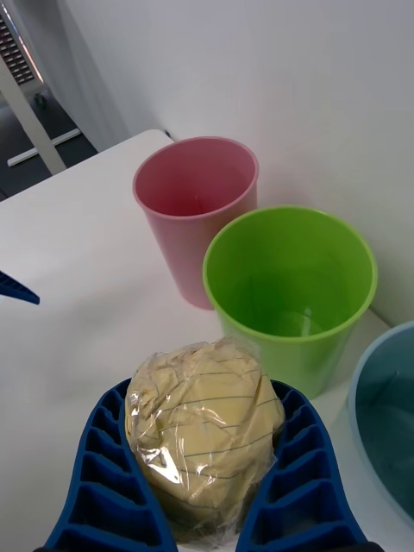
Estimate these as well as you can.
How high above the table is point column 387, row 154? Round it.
24 cm
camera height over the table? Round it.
49 cm
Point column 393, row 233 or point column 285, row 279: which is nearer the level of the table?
Point column 285, row 279
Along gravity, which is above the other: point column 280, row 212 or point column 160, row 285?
Point column 280, row 212
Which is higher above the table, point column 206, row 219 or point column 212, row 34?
Point column 212, row 34
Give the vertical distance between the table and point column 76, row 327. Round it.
0 cm
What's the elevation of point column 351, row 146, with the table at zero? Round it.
22 cm
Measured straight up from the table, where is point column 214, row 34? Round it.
28 cm
